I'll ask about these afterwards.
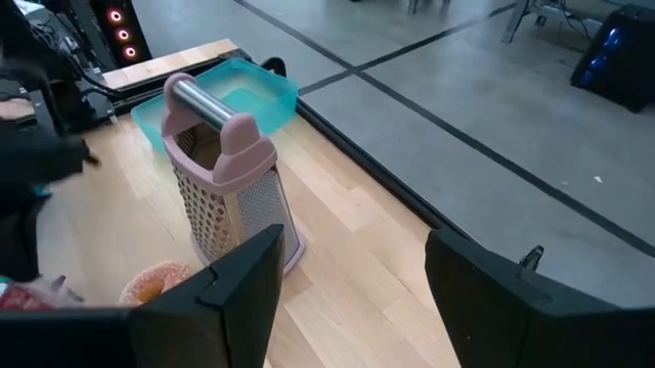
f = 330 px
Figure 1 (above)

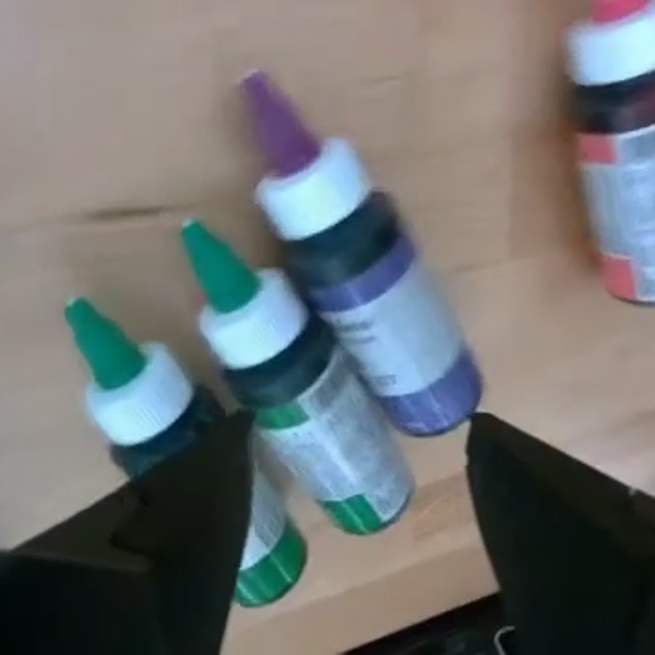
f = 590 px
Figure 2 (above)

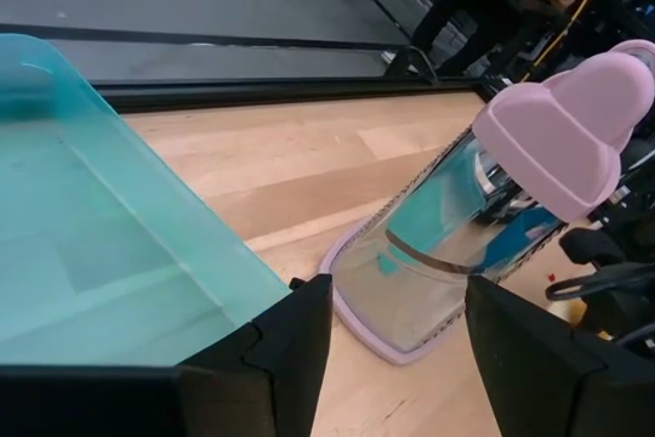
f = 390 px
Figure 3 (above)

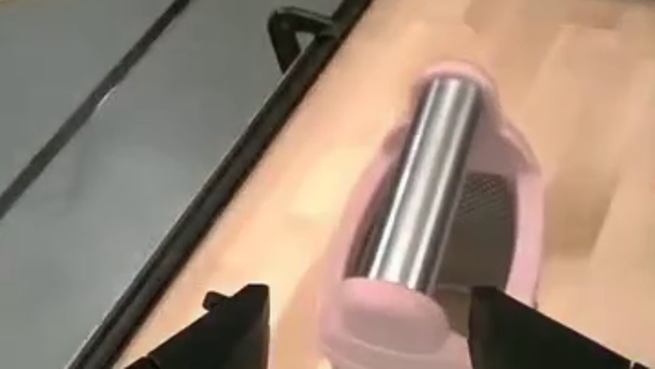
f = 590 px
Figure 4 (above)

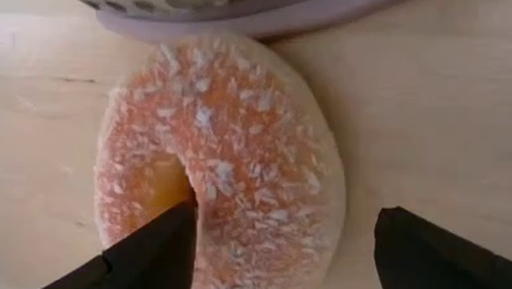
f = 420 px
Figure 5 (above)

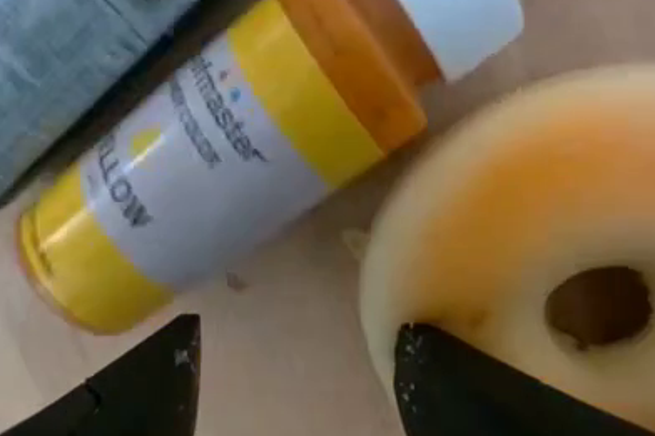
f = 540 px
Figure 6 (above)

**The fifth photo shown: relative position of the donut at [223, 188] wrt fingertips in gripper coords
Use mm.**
18mm to the left, 5mm up and 7mm forward to get there.

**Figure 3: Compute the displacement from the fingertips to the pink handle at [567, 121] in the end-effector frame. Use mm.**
It's 85mm to the right, 37mm up and 90mm forward.

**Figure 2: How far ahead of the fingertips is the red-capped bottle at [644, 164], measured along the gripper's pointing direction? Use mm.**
About 90mm, forward only.

